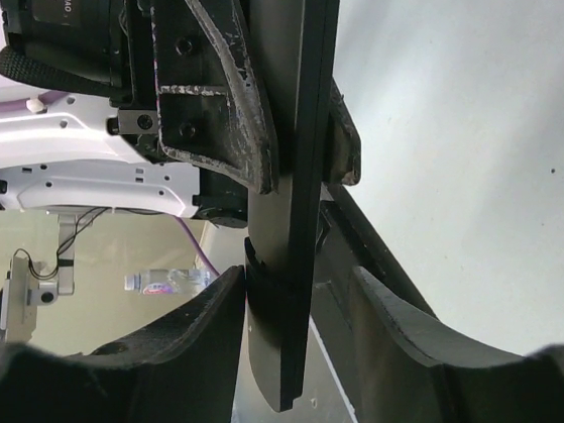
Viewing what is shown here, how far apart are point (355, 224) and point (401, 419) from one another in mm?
386

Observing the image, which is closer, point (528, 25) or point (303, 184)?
point (303, 184)

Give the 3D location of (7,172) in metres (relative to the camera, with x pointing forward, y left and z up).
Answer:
(0.386, 0.261, 0.037)

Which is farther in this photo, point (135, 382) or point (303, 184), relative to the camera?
point (303, 184)

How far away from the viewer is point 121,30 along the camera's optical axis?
209mm

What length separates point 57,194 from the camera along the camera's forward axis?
410mm

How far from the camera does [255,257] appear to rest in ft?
0.44

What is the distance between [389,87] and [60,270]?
0.78 meters

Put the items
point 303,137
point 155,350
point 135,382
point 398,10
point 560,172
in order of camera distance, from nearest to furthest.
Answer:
point 135,382 → point 155,350 → point 303,137 → point 560,172 → point 398,10

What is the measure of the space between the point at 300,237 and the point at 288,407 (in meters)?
0.07

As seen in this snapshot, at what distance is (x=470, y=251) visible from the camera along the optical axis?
0.984 ft

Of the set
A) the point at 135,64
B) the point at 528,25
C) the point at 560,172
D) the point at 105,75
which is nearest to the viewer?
the point at 135,64

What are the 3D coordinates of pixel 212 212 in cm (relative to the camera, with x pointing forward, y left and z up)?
(46.6, 8.1, -0.1)

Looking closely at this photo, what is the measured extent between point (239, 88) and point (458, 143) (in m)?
0.27

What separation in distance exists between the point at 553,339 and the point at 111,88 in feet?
1.02

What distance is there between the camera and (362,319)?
0.11 meters

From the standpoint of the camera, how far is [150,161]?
31.3 centimetres

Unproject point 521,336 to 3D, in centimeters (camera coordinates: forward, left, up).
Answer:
(25.7, -16.4, -8.5)

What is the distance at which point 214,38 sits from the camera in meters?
0.11

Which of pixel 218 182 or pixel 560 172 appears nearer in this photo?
pixel 560 172

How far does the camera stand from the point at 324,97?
9.5cm

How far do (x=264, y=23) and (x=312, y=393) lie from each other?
48.0cm

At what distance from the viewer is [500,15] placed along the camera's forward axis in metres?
0.29
